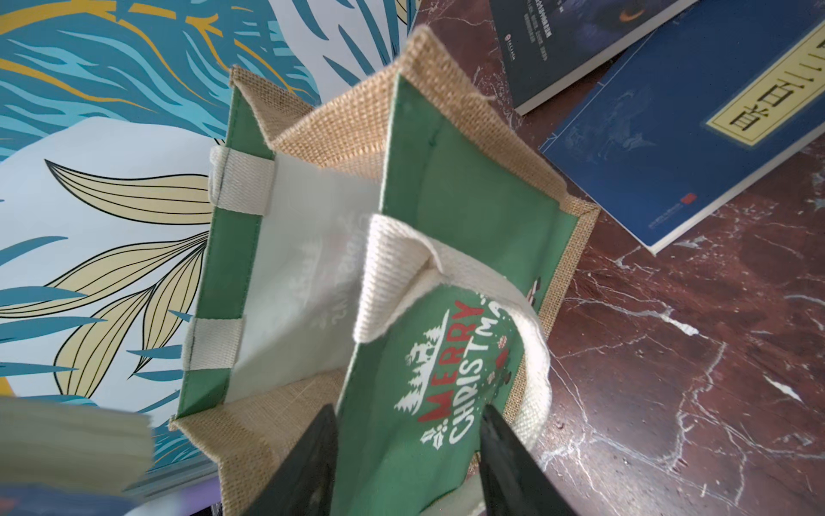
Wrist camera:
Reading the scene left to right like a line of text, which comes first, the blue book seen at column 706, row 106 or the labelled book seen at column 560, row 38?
The labelled book

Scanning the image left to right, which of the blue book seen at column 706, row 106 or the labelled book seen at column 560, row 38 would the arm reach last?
The blue book

